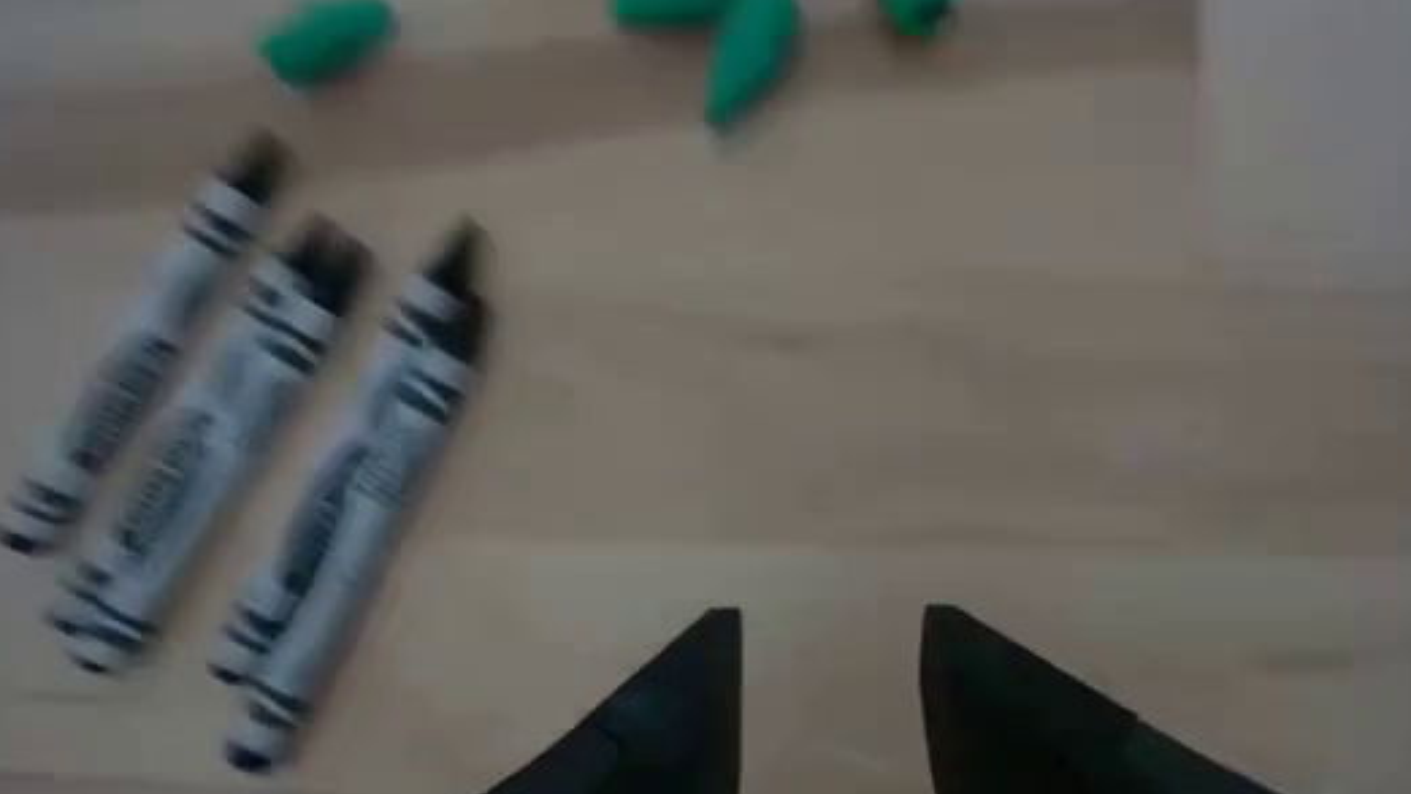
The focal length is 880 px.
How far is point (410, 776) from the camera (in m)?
0.155
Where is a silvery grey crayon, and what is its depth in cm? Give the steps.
Pixel: (226, 210)
Edges: (19, 551), (271, 140)
Apparent span = √((271 - 19)² + (551 - 140)²) = 482 px
True span ≈ 9.6 cm
Distance from the camera = focal length × true span / apparent span = 880 × 9.6 / 482 = 17.5 cm
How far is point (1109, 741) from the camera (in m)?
0.068
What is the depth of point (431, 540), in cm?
15.8
